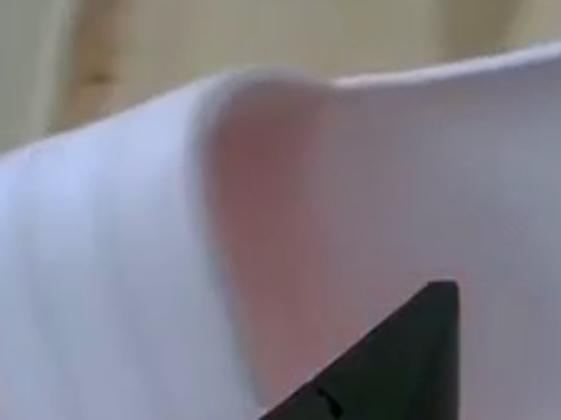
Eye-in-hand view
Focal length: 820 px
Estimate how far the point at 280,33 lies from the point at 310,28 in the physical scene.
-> 0.3 inches
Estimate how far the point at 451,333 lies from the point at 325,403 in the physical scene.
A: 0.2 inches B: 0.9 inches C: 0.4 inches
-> B
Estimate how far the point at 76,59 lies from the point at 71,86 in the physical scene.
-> 0.3 inches
